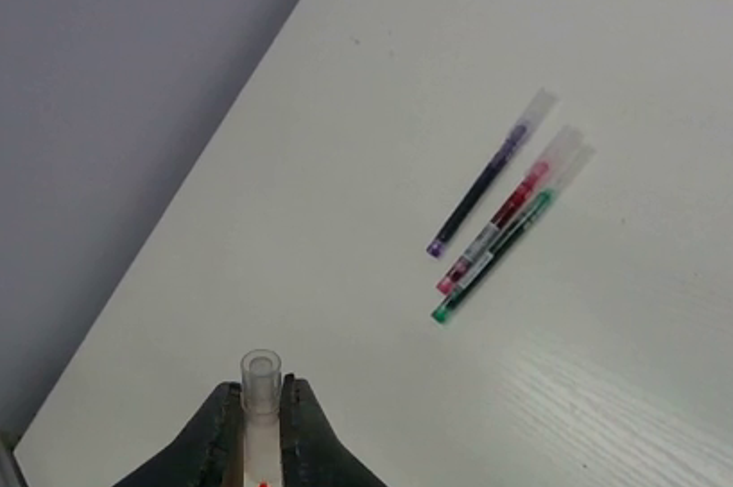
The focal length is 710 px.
How deep is the pen seen at (540, 106) relative to the fingertips, in the gripper's pointing direction?

34.7 cm ahead.

Is the pen seen at (540, 106) left or right of the gripper, and by how much?

Close to 18.4 cm right.

